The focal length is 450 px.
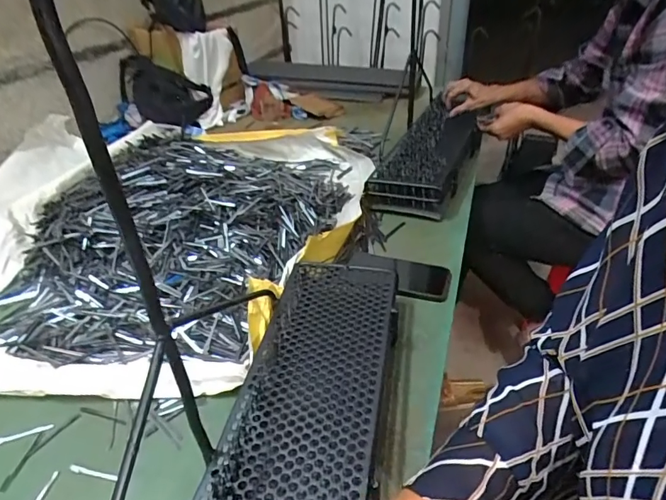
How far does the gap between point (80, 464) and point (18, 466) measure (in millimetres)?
66

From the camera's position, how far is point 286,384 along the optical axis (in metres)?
0.470

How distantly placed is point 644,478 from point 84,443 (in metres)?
0.527

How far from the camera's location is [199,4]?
1.358 meters

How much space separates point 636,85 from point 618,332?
69.0cm

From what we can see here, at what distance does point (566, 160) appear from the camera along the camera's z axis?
91.7cm

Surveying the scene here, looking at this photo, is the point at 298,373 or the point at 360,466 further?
the point at 298,373

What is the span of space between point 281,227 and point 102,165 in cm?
52.3

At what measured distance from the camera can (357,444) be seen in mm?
409

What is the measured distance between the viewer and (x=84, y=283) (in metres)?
0.703

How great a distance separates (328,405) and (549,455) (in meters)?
0.201

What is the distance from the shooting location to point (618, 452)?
0.267 m

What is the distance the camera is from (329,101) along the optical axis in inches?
58.24

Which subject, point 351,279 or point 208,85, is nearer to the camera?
point 351,279

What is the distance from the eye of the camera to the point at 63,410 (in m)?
0.541

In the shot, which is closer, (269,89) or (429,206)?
(429,206)

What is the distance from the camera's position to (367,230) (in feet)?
2.789

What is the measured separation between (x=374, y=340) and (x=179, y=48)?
1222 mm

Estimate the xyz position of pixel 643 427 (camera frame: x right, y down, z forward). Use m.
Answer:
(0.173, 0.099, 0.252)

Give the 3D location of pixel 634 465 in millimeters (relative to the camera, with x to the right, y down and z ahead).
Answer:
(169, 121, 254)

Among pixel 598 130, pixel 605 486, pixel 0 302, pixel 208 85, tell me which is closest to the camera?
pixel 605 486

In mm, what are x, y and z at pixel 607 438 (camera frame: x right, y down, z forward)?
(168, 115, 277)

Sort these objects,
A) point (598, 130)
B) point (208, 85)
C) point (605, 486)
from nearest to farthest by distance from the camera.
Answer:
1. point (605, 486)
2. point (598, 130)
3. point (208, 85)
